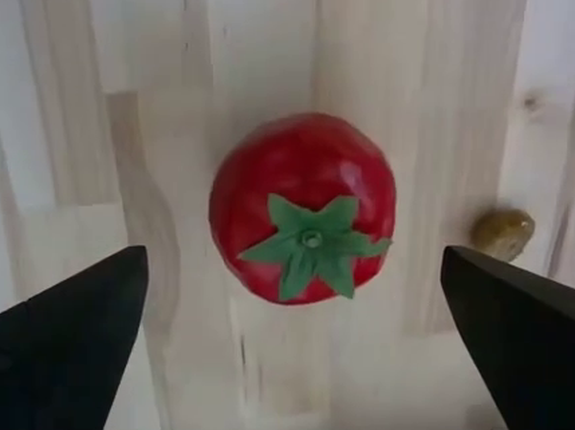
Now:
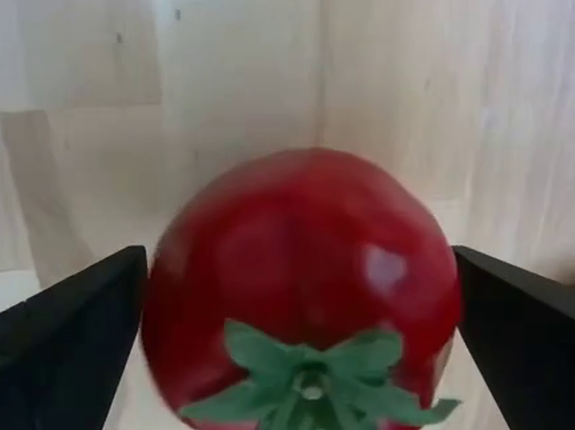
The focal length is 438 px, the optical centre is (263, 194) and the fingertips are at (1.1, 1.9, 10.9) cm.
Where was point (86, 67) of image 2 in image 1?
[165, 64]
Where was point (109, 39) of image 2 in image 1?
[180, 46]
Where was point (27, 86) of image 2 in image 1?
[126, 76]
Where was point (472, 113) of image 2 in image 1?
[415, 93]
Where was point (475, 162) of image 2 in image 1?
[418, 127]
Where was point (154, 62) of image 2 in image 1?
[208, 61]
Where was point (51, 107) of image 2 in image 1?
[141, 90]
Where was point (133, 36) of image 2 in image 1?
[195, 45]
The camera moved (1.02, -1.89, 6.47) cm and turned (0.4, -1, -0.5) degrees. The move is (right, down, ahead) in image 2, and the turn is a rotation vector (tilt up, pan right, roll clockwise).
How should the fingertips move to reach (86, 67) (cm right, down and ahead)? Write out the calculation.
Match in image 1: (165, 64)
Lens distortion: small
Corrected for the turn = (165, 64) rotated by (-0.4, 1, 0.5) degrees = (174, 67)
Disparity in x = 174 - 86 = 88 px
Pixels from centre = 174 - 263 = -89 px
Depth = (focal length · move right - pixels from centre · move ahead) / disparity = (438 · 1.02 - (-89) · 6.47) / 88 = (446.76 - (-575.83)) / 88 = 1022.59 / 88 = 11.6 cm
Right of the camera = (x - centre x) · depth / focal length = (86 - 263) · 11.6 / 438 = -4.7 cm
Down from the camera = (y - centre y) · depth / focal length = (67 - 194) · 11.6 / 438 = -3.4 cm
From the fingertips = (right, down, depth) - fingertips = (-4.7, -3.4, 11.6) - (1.1, 1.9, 10.9) = (-5.8, -5.3, 0.7) cm
Between the fingers? no
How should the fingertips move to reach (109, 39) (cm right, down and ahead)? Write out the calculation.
Match in image 1: (180, 46)
Lens distortion: small
Corrected for the turn = (180, 46) rotated by (-0.4, 1, 0.5) degrees = (189, 49)
Disparity in x = 189 - 109 = 80 px
Pixels from centre = 189 - 263 = -74 px
Depth = (focal length · move right - pixels from centre · move ahead) / disparity = (438 · 1.02 - (-74) · 6.47) / 80 = (446.76 - (-478.78)) / 80 = 925.54 / 80 = 11.6 cm
Right of the camera = (x - centre x) · depth / focal length = (109 - 263) · 11.6 / 438 = -4.1 cm
Down from the camera = (y - centre y) · depth / focal length = (39 - 194) · 11.6 / 438 = -4.1 cm
From the fingertips = (right, down, depth) - fingertips = (-4.1, -4.1, 11.6) - (1.1, 1.9, 10.9) = (-5.2, -6.0, 0.7) cm
Between the fingers? no
